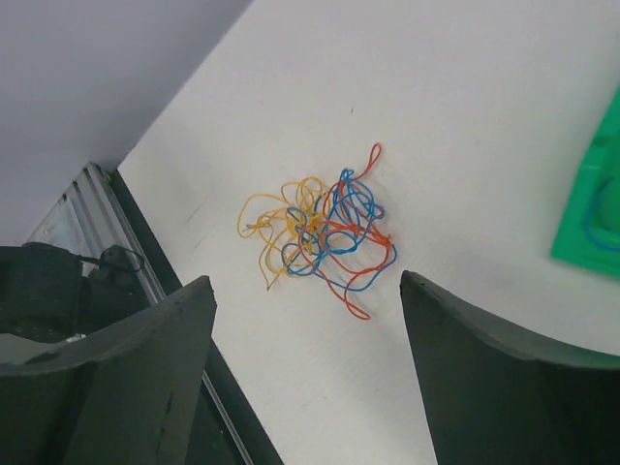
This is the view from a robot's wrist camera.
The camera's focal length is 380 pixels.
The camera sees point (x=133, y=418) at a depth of 8.1 cm.
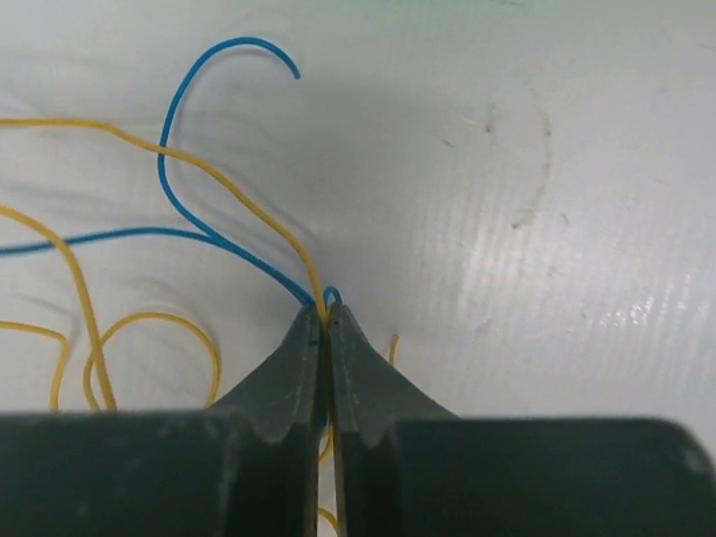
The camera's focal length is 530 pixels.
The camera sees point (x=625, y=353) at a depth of 16.1 cm.
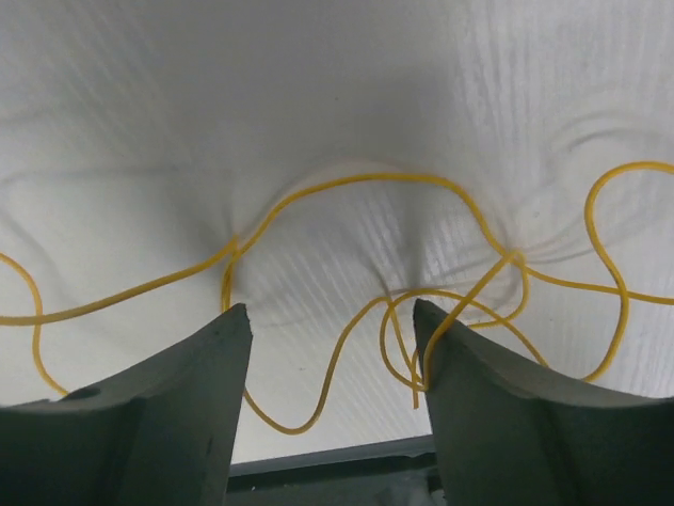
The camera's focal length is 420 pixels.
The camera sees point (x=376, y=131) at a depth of 11.5 cm.
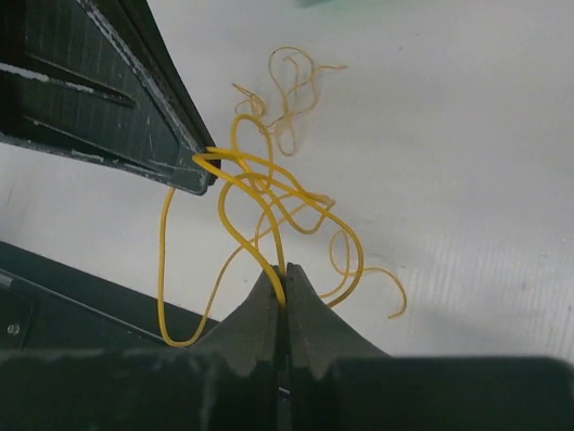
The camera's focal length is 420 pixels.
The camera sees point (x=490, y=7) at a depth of 32.4 cm.
